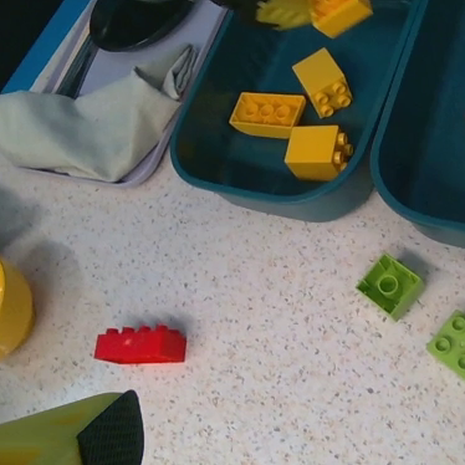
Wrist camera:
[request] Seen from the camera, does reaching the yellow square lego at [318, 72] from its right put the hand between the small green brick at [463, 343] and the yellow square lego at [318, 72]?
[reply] yes
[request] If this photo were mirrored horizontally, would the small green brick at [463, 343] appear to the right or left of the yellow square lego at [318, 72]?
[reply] left
